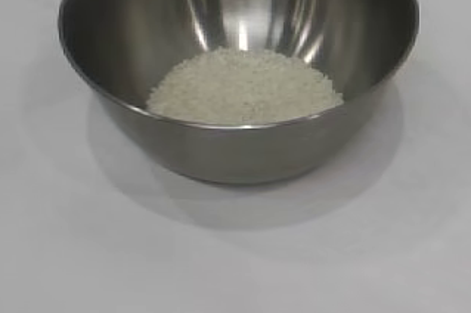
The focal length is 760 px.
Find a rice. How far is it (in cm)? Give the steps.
Position in the image: (226, 86)
Edges: (155, 87), (332, 87)
Size in pixels = 332 - 155 = 177 px
Real size: about 9.8 cm
Depth = focal length * real size / size in pixels = 760 * 9.8 / 177 = 42.1 cm
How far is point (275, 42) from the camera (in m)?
0.440
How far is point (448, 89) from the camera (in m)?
0.441
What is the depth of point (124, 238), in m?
0.364
